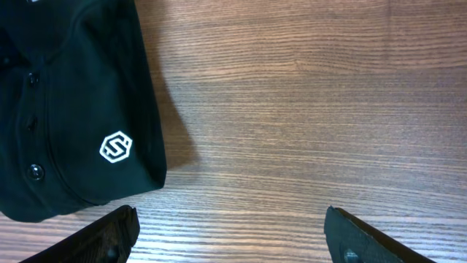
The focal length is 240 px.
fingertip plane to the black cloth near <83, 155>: 91 millimetres
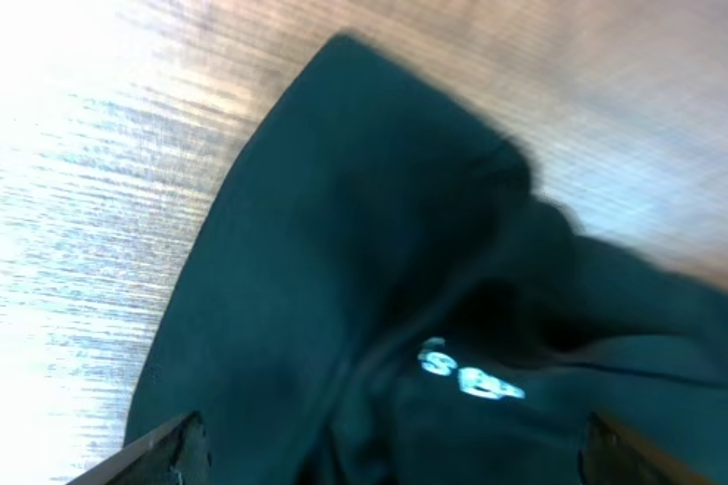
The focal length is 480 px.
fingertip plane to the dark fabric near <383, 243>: 81 millimetres
